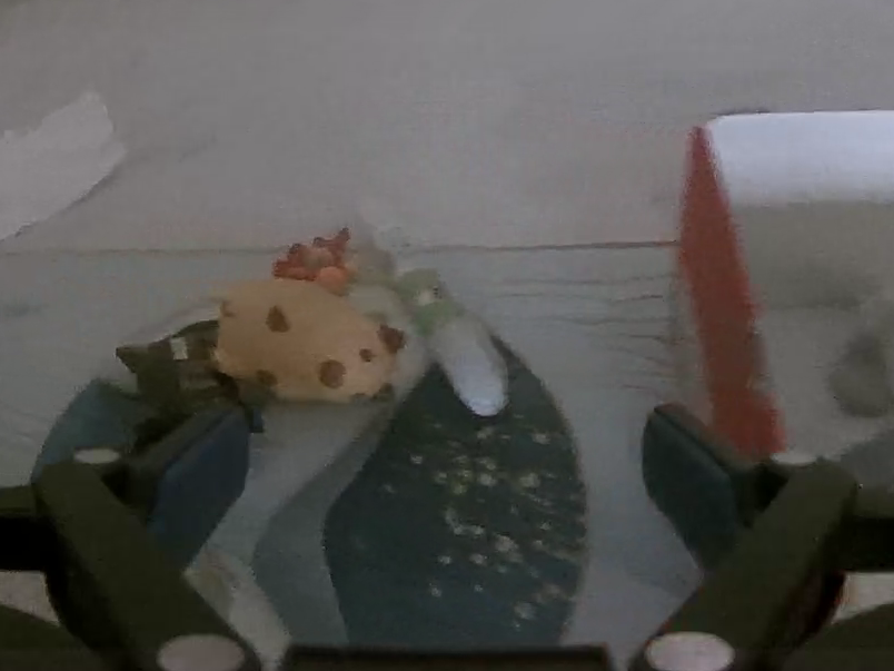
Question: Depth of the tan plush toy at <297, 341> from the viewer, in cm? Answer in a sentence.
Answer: The tan plush toy at <297, 341> lies at roughly 32.1 centimeters from the camera.

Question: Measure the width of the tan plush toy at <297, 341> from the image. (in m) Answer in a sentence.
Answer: In reality, the tan plush toy at <297, 341> is 0.047 meters wide.

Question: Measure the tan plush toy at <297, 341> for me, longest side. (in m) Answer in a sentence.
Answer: In real life, the tan plush toy at <297, 341> is about 0.073 meters long.

